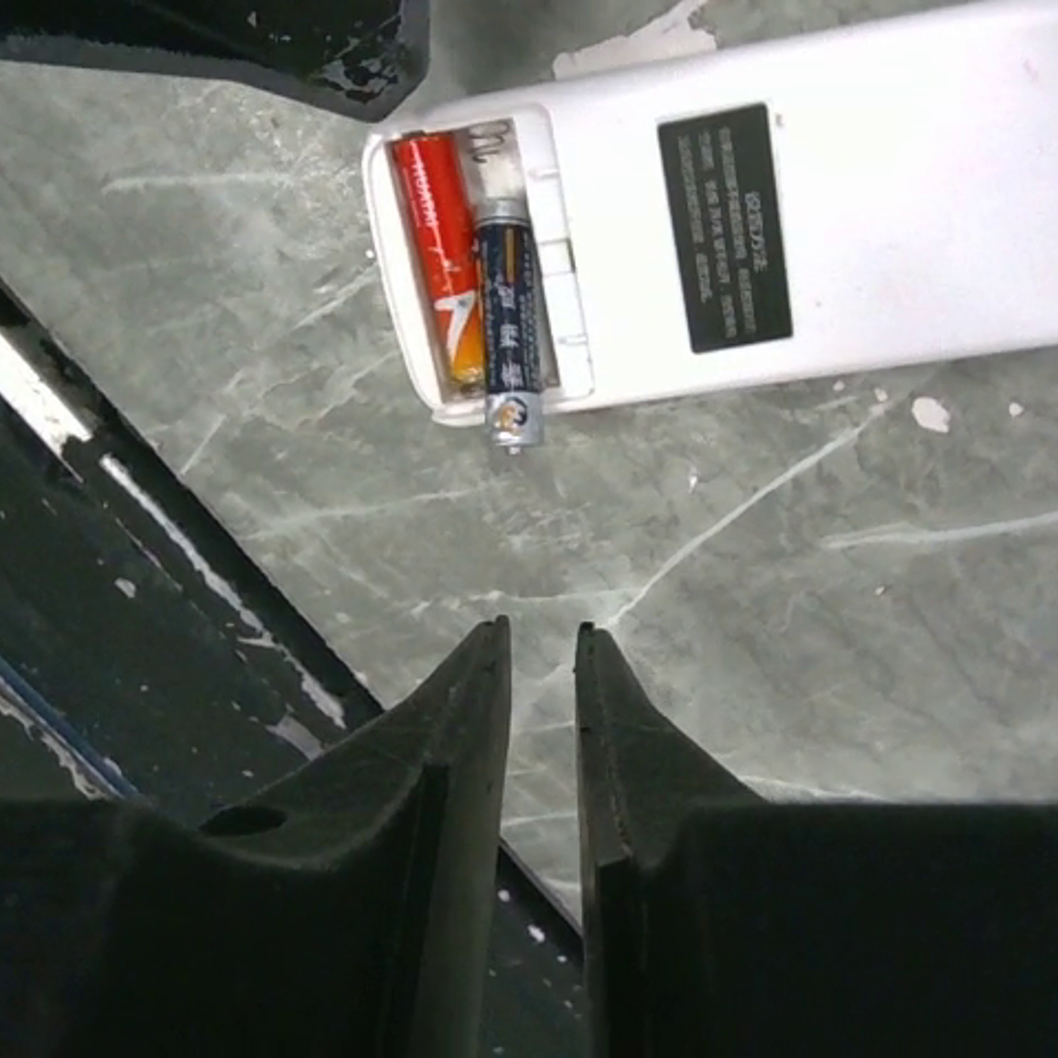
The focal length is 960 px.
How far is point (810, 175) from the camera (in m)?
0.150
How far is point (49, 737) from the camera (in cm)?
22.7
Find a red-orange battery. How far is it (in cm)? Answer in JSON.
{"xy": [426, 155], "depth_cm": 15.7}
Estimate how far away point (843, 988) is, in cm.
2.9
